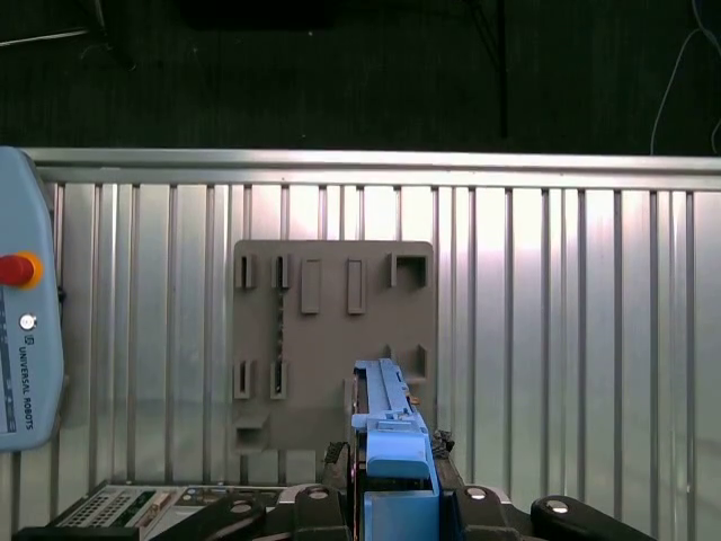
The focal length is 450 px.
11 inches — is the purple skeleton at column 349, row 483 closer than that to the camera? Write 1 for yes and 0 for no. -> I don't see a purple skeleton.
Camera distance of the grey fixture plate at column 334, row 327? Reply in plain English. -> Looking through the camera, the grey fixture plate at column 334, row 327 is about 18.0 inches away.
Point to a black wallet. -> I don't see the black wallet anywhere in the frame.
